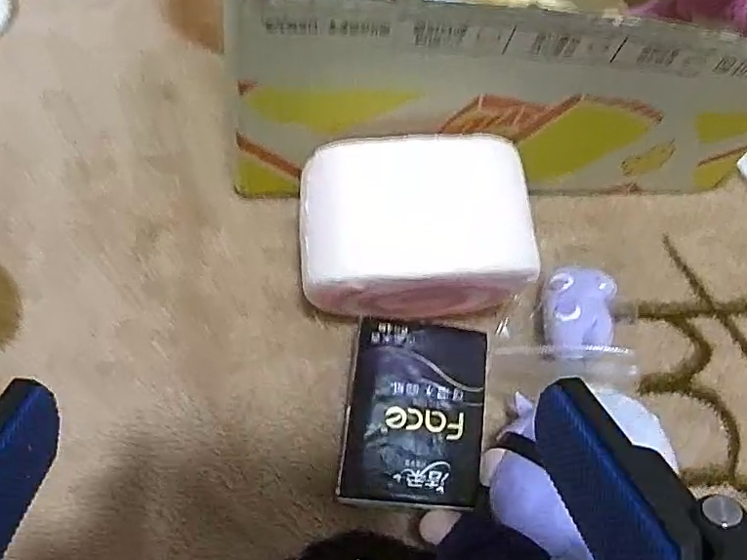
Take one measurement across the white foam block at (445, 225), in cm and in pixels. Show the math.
True span ≈ 7.8 cm
Edges: (300, 234), (531, 221)
Apparent span = √((531 − 300)² + (234 − 221)²) = 231 px
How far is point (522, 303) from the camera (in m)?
0.228
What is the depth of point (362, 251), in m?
0.185
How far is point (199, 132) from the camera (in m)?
0.257
